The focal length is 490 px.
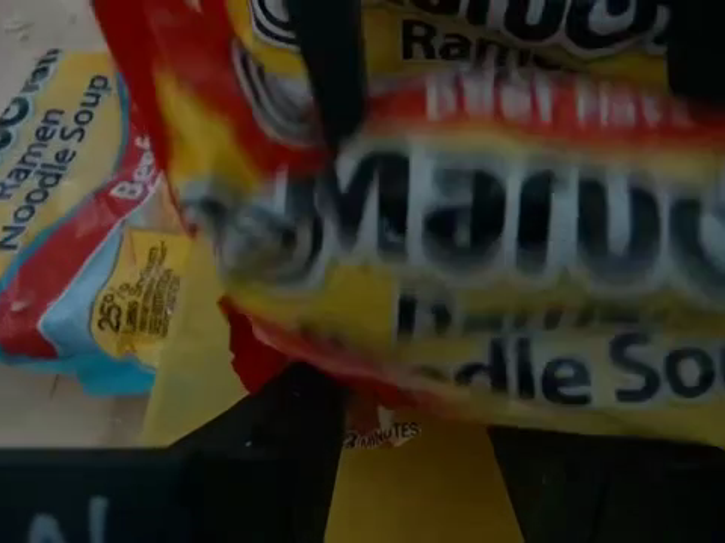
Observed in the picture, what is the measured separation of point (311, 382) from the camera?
0.261ft

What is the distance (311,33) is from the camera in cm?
6.2

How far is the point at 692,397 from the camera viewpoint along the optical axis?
5.7cm

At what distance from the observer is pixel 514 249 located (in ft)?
0.17

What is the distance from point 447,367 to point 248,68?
4.7cm

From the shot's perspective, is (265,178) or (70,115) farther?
(70,115)

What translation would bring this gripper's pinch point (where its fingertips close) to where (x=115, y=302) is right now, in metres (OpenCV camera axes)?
(-0.078, -0.012, 0.020)

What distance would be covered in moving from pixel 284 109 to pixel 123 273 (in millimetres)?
89

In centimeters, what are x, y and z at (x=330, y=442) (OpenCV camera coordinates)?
(-0.6, 3.0, 8.4)

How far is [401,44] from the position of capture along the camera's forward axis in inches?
2.92

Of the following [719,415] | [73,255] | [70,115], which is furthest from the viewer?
[70,115]

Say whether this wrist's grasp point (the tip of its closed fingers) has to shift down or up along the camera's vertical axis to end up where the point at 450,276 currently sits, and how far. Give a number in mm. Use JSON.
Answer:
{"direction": "up", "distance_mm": 20}

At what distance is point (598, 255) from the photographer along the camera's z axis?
0.05 meters

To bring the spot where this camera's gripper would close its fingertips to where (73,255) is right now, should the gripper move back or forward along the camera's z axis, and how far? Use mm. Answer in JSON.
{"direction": "forward", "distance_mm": 26}

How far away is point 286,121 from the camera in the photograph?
64 millimetres

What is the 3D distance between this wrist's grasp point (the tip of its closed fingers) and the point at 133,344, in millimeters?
75

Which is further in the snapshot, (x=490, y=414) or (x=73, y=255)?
(x=73, y=255)

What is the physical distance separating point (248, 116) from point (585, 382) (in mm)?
53

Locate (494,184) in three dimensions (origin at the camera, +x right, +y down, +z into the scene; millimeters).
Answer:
(15, -10, 54)

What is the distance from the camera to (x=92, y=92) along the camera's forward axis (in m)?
0.17

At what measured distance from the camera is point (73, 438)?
0.15 m

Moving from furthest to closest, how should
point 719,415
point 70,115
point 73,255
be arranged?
point 70,115 → point 73,255 → point 719,415

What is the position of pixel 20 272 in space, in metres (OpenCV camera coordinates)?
(-0.092, 0.000, 0.133)

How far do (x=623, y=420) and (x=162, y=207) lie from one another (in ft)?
0.42

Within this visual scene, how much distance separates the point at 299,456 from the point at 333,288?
0.02 metres

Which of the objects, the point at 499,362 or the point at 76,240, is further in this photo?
the point at 76,240
